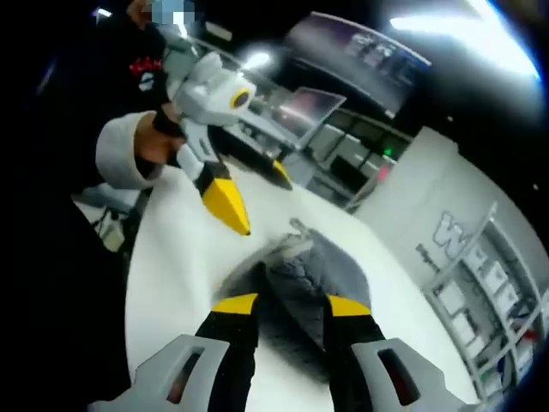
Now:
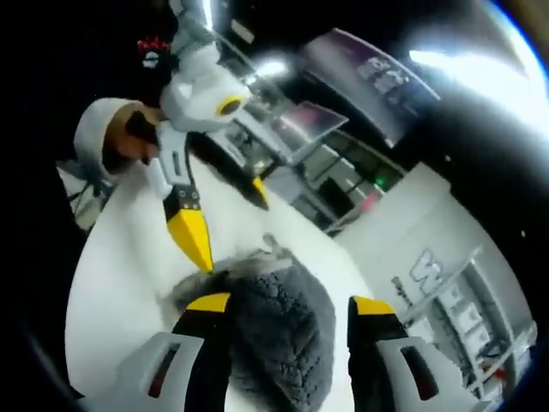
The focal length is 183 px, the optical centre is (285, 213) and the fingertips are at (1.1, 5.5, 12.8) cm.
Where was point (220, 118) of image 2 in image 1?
[235, 110]
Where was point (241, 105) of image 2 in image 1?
[249, 96]
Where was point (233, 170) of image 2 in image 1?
[254, 156]
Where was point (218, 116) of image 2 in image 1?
[232, 108]
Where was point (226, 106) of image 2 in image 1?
[238, 98]
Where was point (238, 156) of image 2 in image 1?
[254, 144]
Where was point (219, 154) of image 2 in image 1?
[237, 144]
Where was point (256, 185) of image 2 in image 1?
[277, 167]
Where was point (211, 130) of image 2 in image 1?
[227, 124]
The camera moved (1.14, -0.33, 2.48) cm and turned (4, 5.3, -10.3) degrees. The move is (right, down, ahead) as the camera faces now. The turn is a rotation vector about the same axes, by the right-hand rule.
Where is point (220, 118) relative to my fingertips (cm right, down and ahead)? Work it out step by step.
Same point in image 1: (235, 110)
Lens distortion: too large to triangulate
Estimated depth ≈ 15.7 cm
Right of the camera ≈ -6.5 cm
Down from the camera ≈ -9.5 cm
From the fingertips = (right, down, depth) − fingertips = (-6.5, -9.5, 15.7) − (1.1, 5.5, 12.8) = (-7.6, -15.0, 2.9) cm
Between the fingers? no
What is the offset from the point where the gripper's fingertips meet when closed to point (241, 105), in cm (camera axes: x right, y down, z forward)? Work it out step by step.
Same point in image 1: (249, 96)
Lens distortion: too large to triangulate
Estimated depth ≈ 15.9 cm
Right of the camera ≈ -4.5 cm
Down from the camera ≈ -11.1 cm
From the fingertips = (right, down, depth) − fingertips = (-4.5, -11.1, 15.9) − (1.1, 5.5, 12.8) = (-5.6, -16.6, 3.1) cm
Between the fingers? no
